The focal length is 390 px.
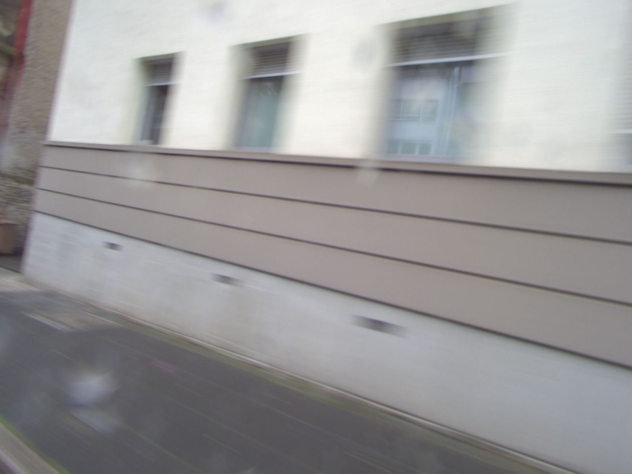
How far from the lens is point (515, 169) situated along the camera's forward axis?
3.22 m

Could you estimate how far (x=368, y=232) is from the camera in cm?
387

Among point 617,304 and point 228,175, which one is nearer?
point 617,304

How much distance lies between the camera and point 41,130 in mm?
11639

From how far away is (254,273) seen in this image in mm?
4638

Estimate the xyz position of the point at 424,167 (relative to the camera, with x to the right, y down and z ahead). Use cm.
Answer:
(101, -62, 362)

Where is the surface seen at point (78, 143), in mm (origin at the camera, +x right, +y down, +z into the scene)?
(-4188, -1572, 7004)

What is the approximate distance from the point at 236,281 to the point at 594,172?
373cm

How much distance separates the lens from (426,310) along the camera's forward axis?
3471mm

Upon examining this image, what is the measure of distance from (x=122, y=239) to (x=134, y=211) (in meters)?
0.51

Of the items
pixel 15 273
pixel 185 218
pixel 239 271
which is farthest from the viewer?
pixel 15 273

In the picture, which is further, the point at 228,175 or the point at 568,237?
the point at 228,175

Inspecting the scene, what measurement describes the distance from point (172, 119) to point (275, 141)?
1717 mm

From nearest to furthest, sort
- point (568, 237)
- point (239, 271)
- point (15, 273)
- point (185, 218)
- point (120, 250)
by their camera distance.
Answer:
point (568, 237), point (239, 271), point (185, 218), point (120, 250), point (15, 273)

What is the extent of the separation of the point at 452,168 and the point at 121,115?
547 centimetres

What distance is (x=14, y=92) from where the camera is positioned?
1100 centimetres

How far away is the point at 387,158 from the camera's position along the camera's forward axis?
424 cm

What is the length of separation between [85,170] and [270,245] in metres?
4.35

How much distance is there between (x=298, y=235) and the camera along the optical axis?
435cm

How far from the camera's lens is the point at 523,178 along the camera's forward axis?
320 cm

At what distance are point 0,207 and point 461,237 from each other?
12.6 meters

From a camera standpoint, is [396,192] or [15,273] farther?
[15,273]

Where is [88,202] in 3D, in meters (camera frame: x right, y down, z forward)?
(-3.83, -0.55, 6.67)
